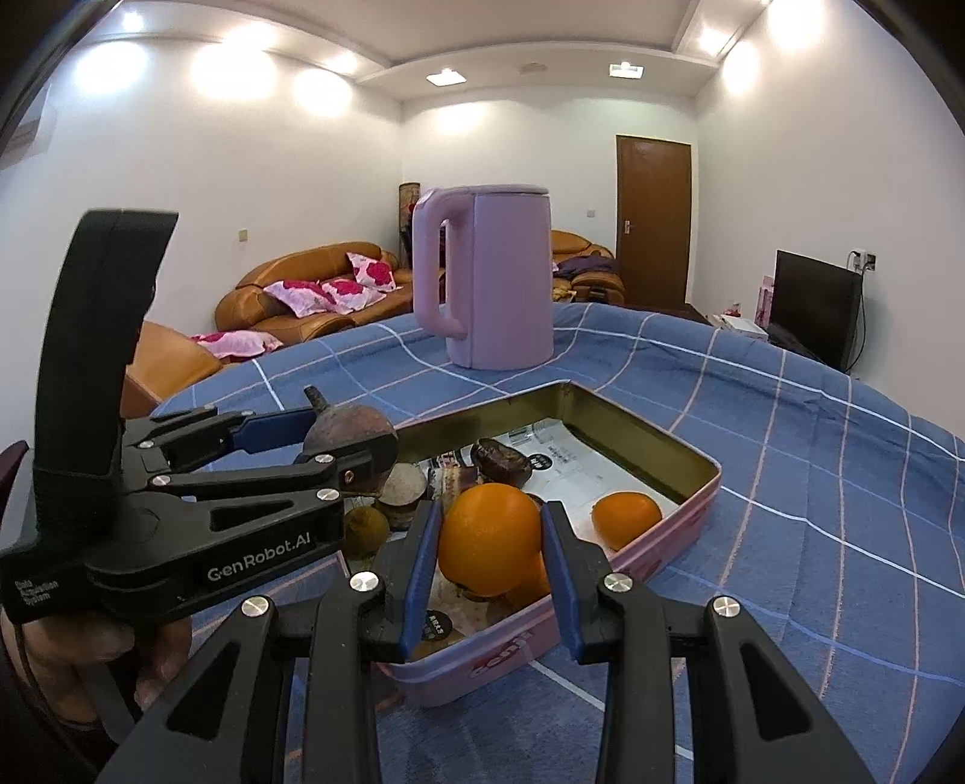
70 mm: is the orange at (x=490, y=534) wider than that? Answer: nope
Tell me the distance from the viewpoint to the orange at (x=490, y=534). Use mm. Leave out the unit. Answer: 108
